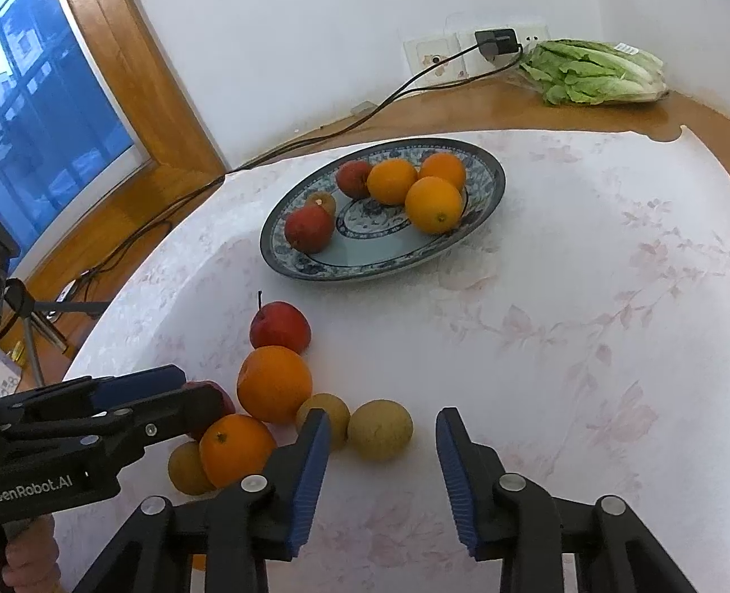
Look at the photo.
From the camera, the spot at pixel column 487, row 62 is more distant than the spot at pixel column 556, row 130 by 172 millimetres.
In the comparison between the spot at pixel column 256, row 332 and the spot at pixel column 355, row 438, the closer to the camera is the spot at pixel column 355, row 438.
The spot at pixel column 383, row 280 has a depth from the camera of 198 millimetres.
